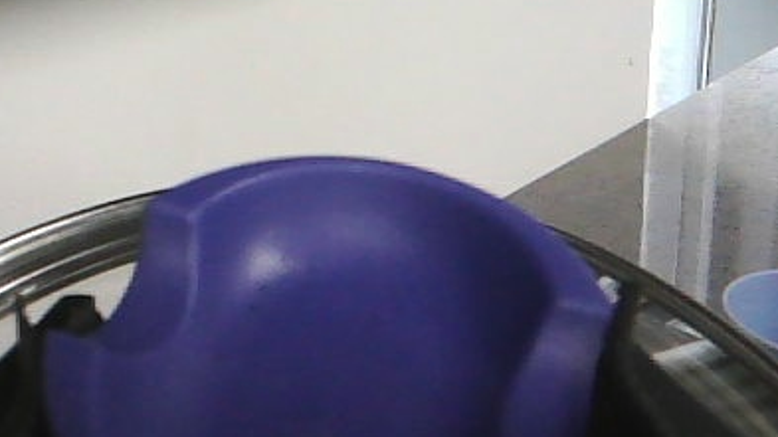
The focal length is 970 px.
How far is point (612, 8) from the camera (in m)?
0.836
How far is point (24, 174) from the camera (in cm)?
51.3
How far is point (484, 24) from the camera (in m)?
0.728
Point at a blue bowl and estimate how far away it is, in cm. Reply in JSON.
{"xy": [325, 404], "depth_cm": 10.5}
